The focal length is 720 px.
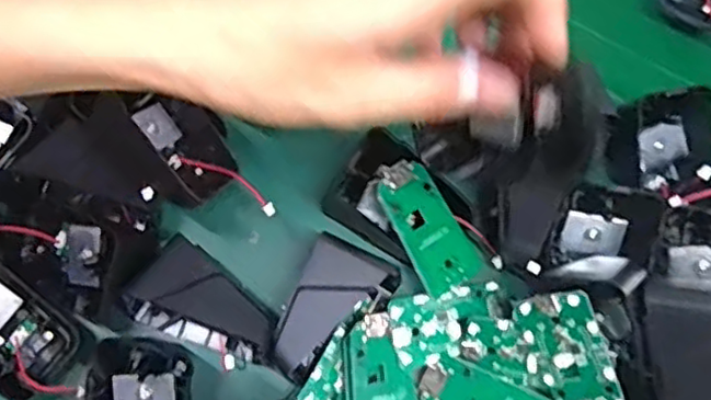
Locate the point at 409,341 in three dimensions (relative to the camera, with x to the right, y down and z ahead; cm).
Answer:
(2.3, 6.4, 33.2)

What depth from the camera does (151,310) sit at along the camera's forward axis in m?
0.333

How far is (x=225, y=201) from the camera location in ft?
1.154

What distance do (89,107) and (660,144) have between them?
27.4cm

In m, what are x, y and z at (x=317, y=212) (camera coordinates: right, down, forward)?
(-0.021, 0.006, 0.359)

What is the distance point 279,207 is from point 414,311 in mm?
83

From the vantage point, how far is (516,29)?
0.239 m

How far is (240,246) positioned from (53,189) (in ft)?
0.309

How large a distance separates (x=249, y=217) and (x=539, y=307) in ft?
0.464

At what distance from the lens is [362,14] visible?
0.734 ft

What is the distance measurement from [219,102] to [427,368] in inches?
6.85

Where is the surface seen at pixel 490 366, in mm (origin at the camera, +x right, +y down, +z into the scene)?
(61, 77, 340)

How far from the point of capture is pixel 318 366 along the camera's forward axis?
33.1 cm

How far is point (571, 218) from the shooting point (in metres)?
0.348

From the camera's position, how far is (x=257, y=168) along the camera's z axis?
0.352 metres

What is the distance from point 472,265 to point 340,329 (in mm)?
70

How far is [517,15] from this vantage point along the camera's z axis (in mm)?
237

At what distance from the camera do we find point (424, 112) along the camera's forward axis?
243 millimetres
